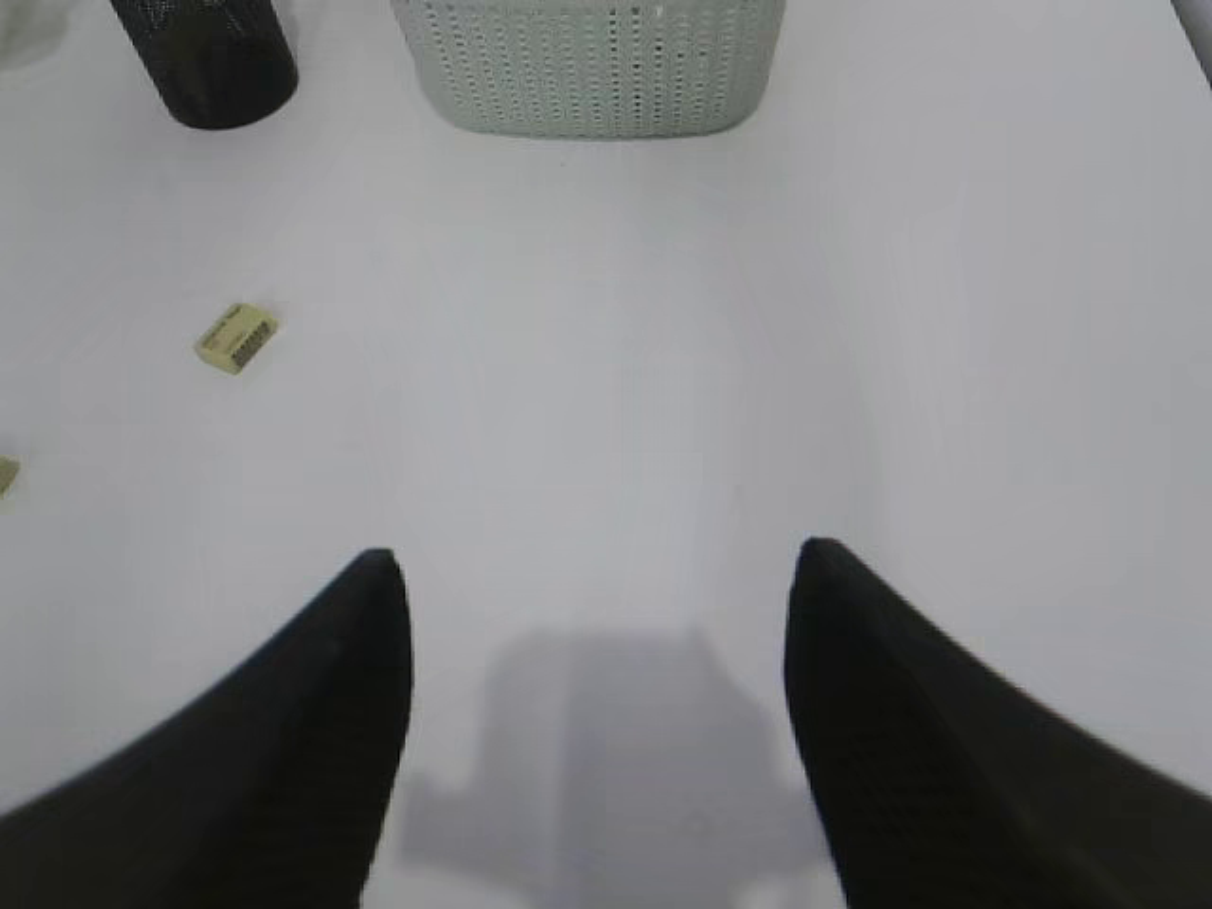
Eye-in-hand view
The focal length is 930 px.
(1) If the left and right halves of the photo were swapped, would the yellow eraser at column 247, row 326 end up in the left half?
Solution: No.
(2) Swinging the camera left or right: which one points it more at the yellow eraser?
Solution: Left.
